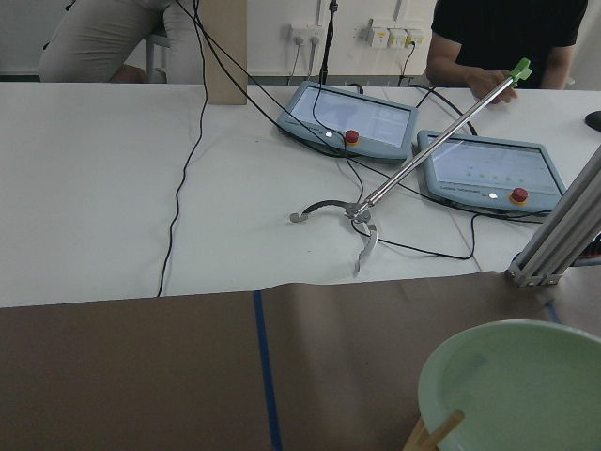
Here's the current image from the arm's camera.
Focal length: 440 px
Prompt: which one closer to camera, the spot at pixel <573, 24> or the spot at pixel <134, 373>?
Options: the spot at pixel <573, 24> | the spot at pixel <134, 373>
Response: the spot at pixel <134, 373>

Prompt: I want to know how far the spot at pixel <407, 270> is from the spot at pixel <134, 373>.
Options: 21.3 cm | 46.2 cm | 9.8 cm | 100.1 cm
Response: 46.2 cm

Prompt: The spot at pixel <597, 385> or the spot at pixel <40, 412>: which one is farther away from the camera?
Options: the spot at pixel <597, 385> | the spot at pixel <40, 412>
Response: the spot at pixel <40, 412>

Prompt: How far does the spot at pixel <407, 270> lie from the point of view of this shot?
Options: 129.6 cm | 75.0 cm
Response: 75.0 cm

